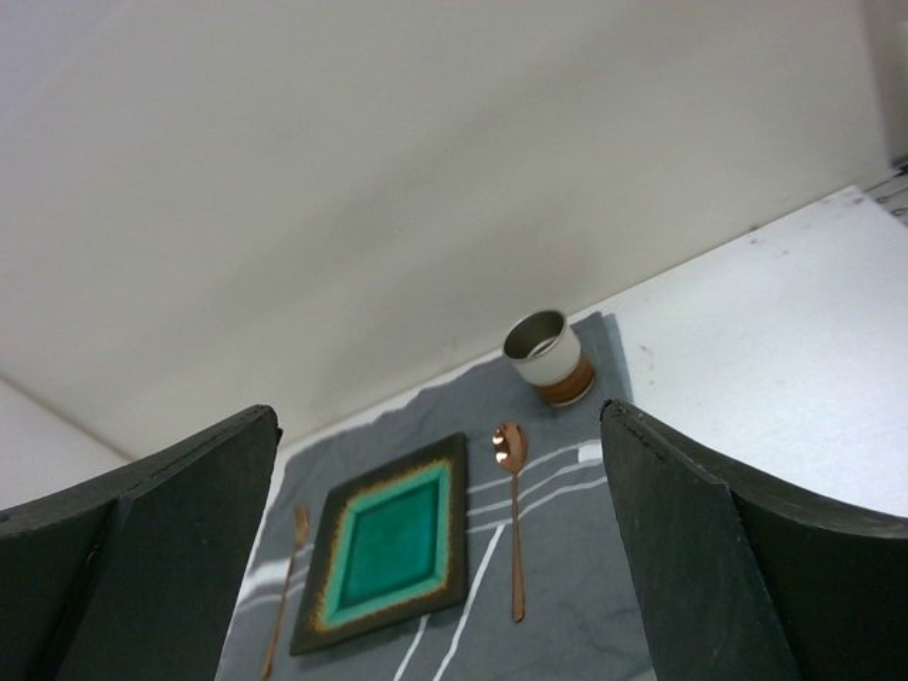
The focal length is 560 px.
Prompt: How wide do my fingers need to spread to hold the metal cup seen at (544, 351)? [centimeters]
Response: 6.9 cm

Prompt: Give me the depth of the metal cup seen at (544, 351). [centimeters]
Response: 59.8 cm

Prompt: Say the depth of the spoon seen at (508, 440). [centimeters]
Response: 59.1 cm

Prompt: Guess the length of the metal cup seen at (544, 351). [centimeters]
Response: 10.1 cm

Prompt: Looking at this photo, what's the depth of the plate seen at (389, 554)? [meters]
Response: 0.586 m

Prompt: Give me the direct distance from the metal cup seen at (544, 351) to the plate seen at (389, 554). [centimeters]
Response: 26.8 cm

